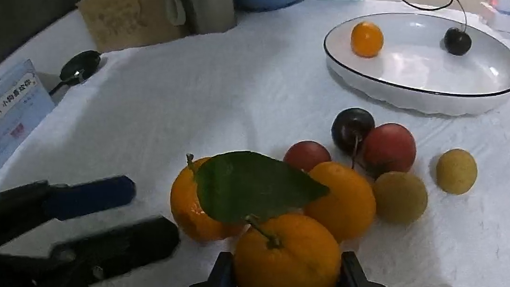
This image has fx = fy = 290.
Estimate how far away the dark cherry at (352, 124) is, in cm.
16.8
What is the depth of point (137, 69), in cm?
33.9
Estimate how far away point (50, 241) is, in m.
0.16
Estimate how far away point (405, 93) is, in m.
0.16
